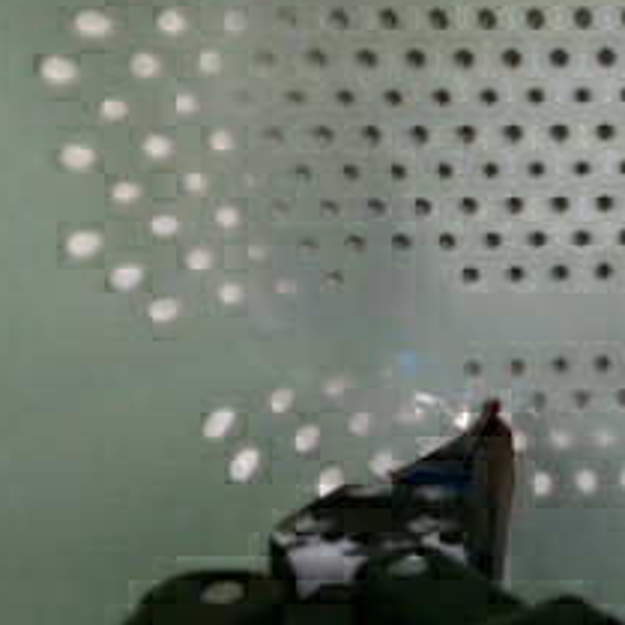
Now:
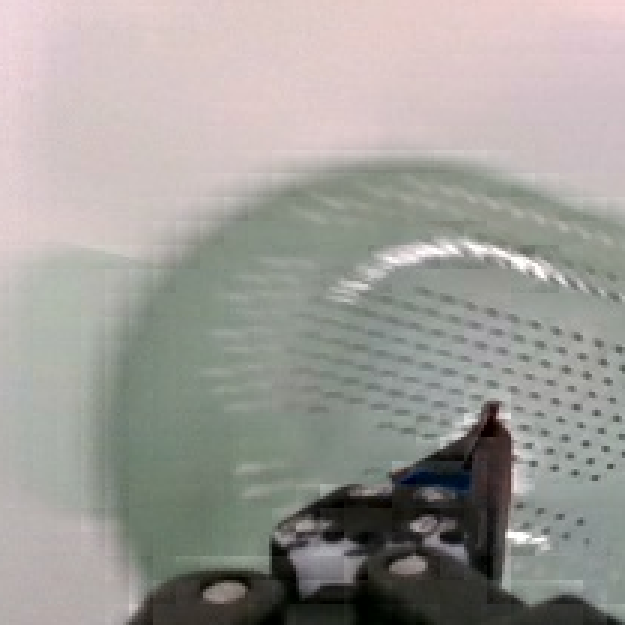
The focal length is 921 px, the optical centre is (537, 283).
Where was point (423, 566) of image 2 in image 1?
on the gripper
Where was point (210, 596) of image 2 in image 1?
on the gripper
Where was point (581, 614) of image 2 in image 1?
on the gripper
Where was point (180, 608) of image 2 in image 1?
on the gripper
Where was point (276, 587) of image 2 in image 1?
on the gripper
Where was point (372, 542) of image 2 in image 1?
on the gripper
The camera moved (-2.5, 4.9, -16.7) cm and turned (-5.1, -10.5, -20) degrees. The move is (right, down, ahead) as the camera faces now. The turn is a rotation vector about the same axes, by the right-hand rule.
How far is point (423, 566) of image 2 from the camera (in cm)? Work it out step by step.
In image 1: it moves with the camera, so can't triangulate
Depth ≈ 10.3 cm
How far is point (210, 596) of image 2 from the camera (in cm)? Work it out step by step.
In image 1: it moves with the camera, so can't triangulate
Depth ≈ 9.7 cm
